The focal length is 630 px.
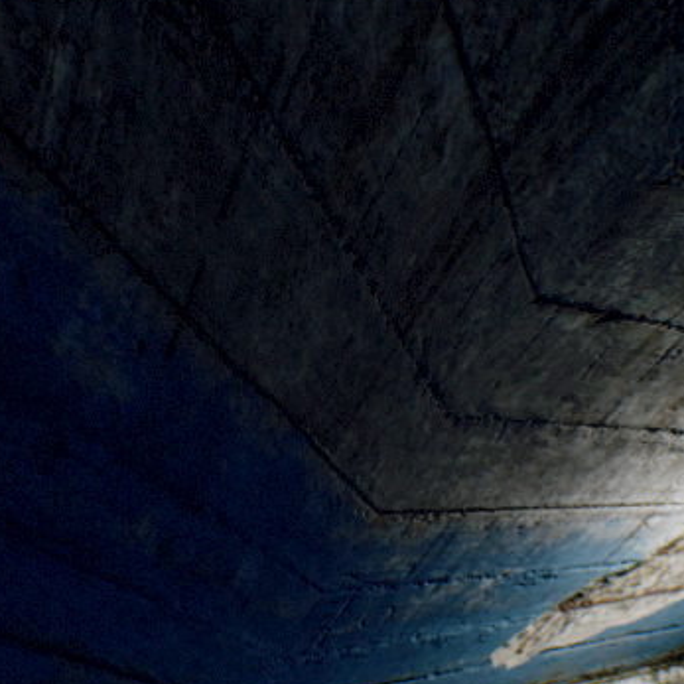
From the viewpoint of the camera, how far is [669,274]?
1430 millimetres

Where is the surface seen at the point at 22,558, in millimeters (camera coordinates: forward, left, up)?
(1168, 629, -425)

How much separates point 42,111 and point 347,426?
2.84 feet

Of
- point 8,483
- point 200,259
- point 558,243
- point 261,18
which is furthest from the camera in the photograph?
point 558,243

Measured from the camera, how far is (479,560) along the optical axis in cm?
206

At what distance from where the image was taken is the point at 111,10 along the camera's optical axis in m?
0.68

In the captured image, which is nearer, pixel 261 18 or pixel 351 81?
pixel 261 18

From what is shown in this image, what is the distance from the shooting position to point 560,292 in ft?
4.40

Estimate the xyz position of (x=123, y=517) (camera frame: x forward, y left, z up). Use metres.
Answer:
(1.22, 0.44, -0.35)

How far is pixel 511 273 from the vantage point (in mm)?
1250

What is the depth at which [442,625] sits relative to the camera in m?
2.28

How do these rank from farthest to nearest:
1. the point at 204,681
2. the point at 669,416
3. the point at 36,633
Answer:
the point at 669,416, the point at 204,681, the point at 36,633

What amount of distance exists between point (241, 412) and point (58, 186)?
56 cm

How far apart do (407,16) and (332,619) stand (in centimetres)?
164

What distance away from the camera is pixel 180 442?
116 cm

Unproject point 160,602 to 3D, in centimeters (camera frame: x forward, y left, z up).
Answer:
(146, 44, -62)

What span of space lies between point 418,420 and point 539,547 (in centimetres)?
100

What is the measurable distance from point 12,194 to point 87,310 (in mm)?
209

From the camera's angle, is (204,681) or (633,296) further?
(204,681)

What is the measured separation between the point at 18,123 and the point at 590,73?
81 centimetres

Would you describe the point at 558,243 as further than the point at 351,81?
Yes

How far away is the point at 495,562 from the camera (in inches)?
83.5

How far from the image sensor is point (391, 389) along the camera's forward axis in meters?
1.33
